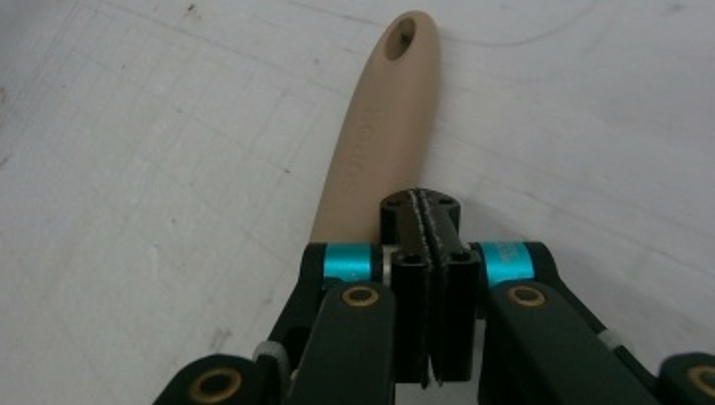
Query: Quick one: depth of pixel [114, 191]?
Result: 18.2 centimeters
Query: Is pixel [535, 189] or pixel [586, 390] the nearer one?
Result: Pixel [586, 390]
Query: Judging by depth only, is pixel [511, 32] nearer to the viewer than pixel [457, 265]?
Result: Nope
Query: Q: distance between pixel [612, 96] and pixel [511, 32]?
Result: 3.3 centimeters
